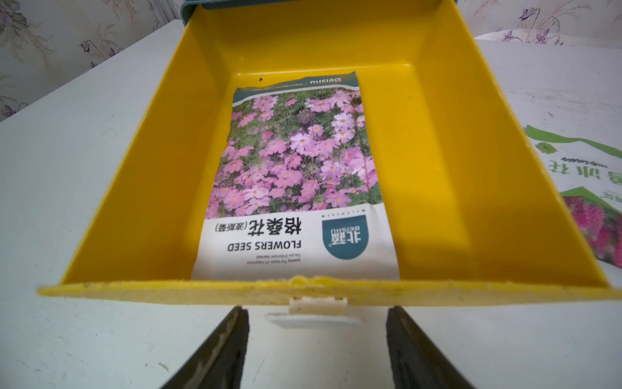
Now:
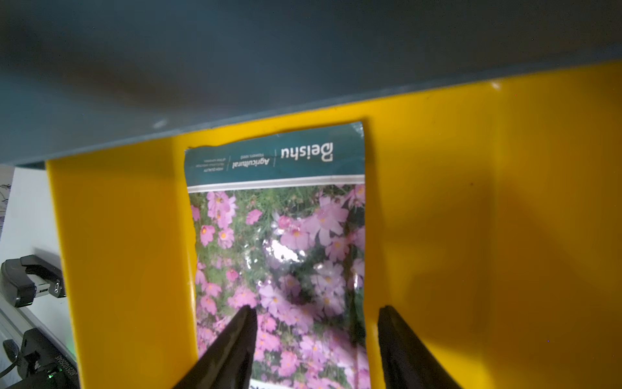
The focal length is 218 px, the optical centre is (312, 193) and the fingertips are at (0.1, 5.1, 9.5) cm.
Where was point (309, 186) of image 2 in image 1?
[329, 88]
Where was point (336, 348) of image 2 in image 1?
[350, 161]
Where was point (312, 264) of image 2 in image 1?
[332, 115]
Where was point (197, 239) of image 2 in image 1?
[233, 129]
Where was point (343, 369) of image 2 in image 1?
[356, 173]
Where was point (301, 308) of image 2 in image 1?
[323, 142]
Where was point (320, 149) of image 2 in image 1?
[333, 79]
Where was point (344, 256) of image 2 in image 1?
[352, 111]
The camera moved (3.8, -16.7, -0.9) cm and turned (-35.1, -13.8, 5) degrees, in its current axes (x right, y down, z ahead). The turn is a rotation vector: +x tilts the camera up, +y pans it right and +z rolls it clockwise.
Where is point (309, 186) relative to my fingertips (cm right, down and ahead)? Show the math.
Same point in image 1: (329, 88)
Lens distortion: small
Corrected for the turn = (329, 88) rotated by (35.1, 13.8, -5) degrees = (399, -229)
Disparity in y = -229 - 186 = -415 px
Pixels from centre = -229 - 193 = -422 px
Depth = (focal length * move down - pixels from centre * move ahead) / disparity = (218 * (-16.7) - (-422) * (-0.9)) / (-415) = (-3640.6 - 379.8) / (-415) = -4020.4 / (-415) = 9.7 cm
Right of the camera = (x - centre x) * depth / focal length = (309 - 312) * 9.7 / 218 = -0.1 cm
Down from the camera = (y - centre y) * depth / focal length = (186 - 193) * 9.7 / 218 = -0.3 cm
Offset = (right, down, depth) - fingertips = (-0.1, -0.3, 9.7) - (0.1, 5.1, 9.5) = (-0.2, -5.4, 0.2) cm
Is that point where the fingertips would close? no
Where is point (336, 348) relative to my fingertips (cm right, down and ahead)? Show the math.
Same point in image 1: (350, 161)
Lens distortion: small
Corrected for the turn = (350, 161) rotated by (35.1, 13.8, -5) degrees = (425, -36)
Disparity in y = -36 - 348 = -384 px
Pixels from centre = -36 - 193 = -229 px
Depth = (focal length * move down - pixels from centre * move ahead) / disparity = (218 * (-16.7) - (-229) * (-0.9)) / (-384) = (-3640.6 - 206.1) / (-384) = -3846.7 / (-384) = 10.0 cm
Right of the camera ~ 1.1 cm
Down from the camera ~ 6.6 cm
Offset = (right, down, depth) - fingertips = (1.1, 6.6, 10.0) - (0.1, 5.1, 9.5) = (1.0, 1.5, 0.5) cm
Is that point where the fingertips would close? maybe
